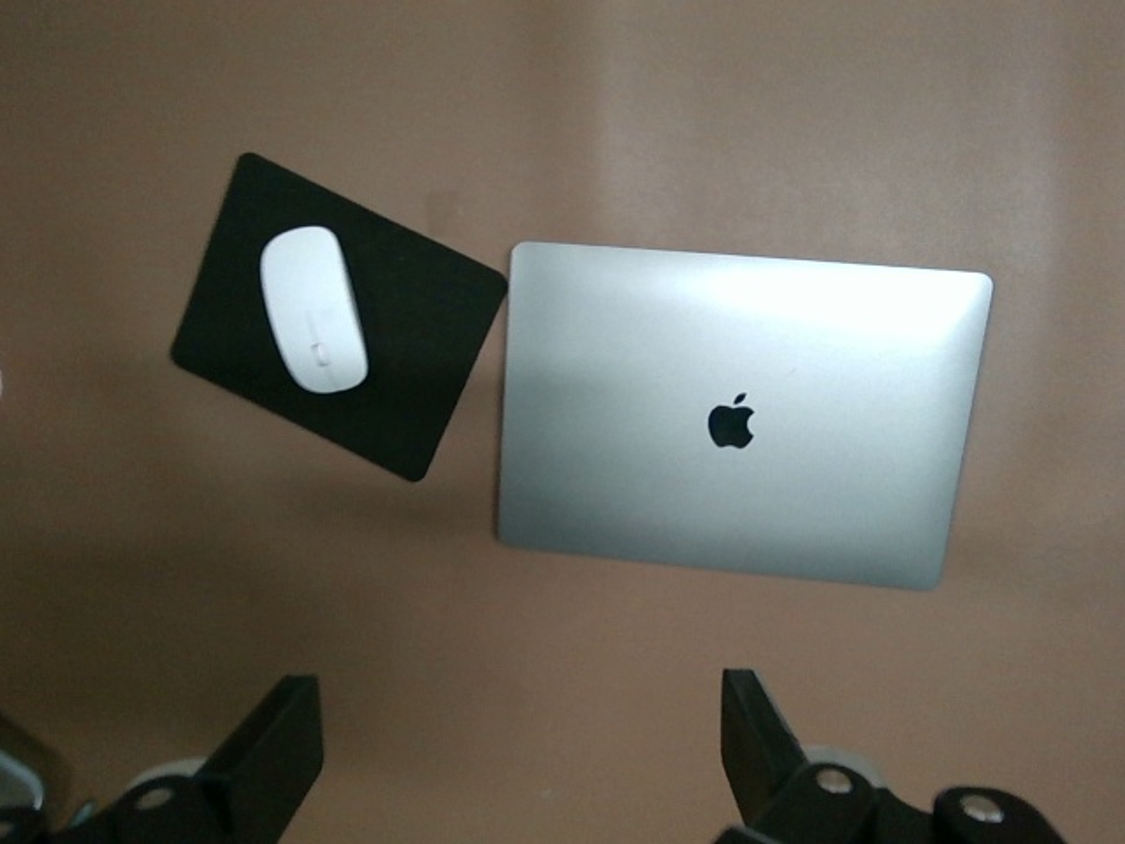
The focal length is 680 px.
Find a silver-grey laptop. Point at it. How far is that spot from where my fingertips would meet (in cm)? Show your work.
Where the fingertips would meet: at (525, 687), depth ≈ 16.4 cm
Silver-grey laptop: at (716, 412), depth ≈ 44.9 cm
Ahead = object depth - fingertip depth = 44.9 - 16.4 = 28.5 cm
Right of the fingertips ≈ 10.8 cm
Down from the fingertips ≈ -7.4 cm
Total distance = √(ahead² + right² + down²) = √(28.5² + 10.8² + (-7.4)²) = 31.4 cm
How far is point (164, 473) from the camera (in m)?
0.511
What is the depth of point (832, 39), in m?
0.407
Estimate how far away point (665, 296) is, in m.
0.440
